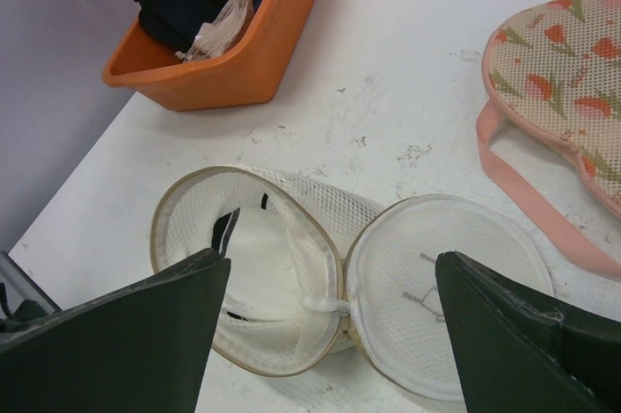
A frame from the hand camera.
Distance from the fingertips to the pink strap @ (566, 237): 24.2cm.
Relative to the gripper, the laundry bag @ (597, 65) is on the right.
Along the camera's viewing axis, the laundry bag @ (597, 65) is 32.6cm out.
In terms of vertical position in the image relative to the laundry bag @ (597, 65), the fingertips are further down.
